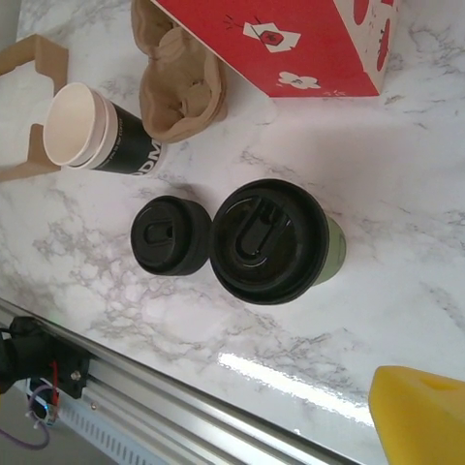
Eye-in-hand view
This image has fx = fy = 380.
If a depth map placed the black lid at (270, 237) at the distance where the brown pulp cup carrier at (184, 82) really is, would the mapped distance for the black lid be too low or too high?
[1] too low
[2] too high
2
Which side of the brown pulp cup carrier, right or left in the image, would need padding to protect it from a sideways knock against the black lid?
[1] left
[2] right
2
Would it be correct to say the black lid sits farther from the lens than the brown pulp cup carrier?
[1] yes
[2] no
2
If the photo were rotated 180 degrees, which side of the black lid would the brown pulp cup carrier be on, left or right?
[1] left
[2] right
2
If a horizontal line swept up the image from its bottom edge, which would it touch first, the brown pulp cup carrier or the black lid?
[1] the brown pulp cup carrier
[2] the black lid
2
